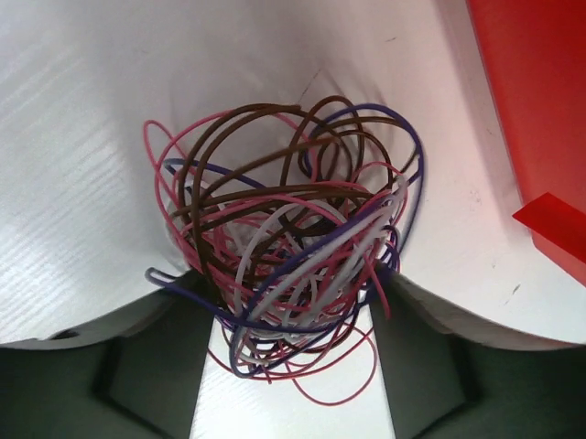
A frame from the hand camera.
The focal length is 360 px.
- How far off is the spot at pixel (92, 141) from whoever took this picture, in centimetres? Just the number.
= 12.0
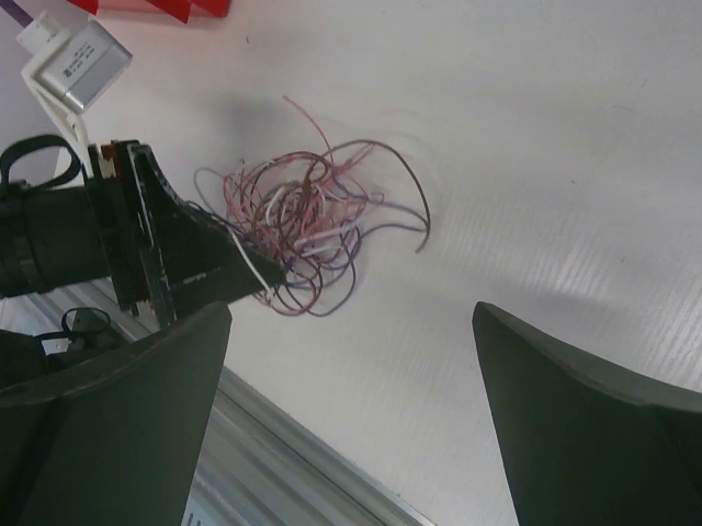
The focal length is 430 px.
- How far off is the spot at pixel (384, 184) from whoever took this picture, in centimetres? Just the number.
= 29.8
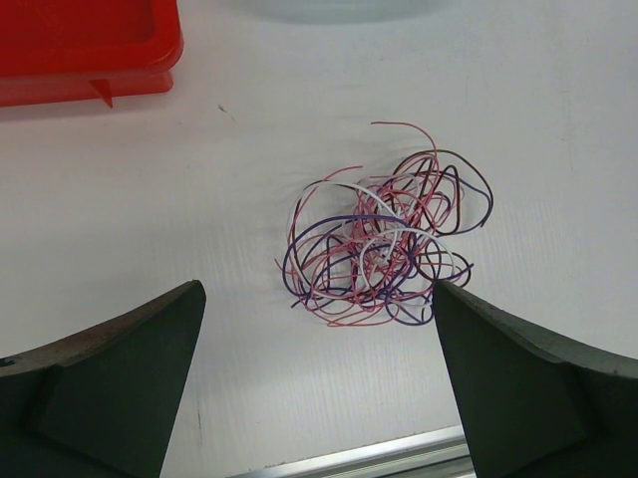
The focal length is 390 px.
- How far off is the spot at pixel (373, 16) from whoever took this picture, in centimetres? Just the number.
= 31.3
